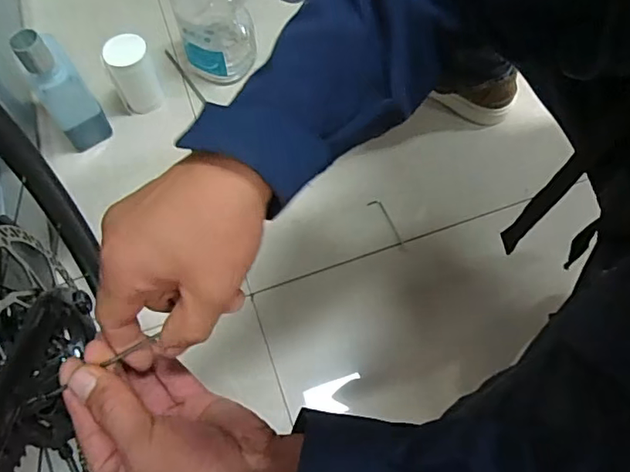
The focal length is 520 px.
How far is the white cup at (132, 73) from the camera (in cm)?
85.3
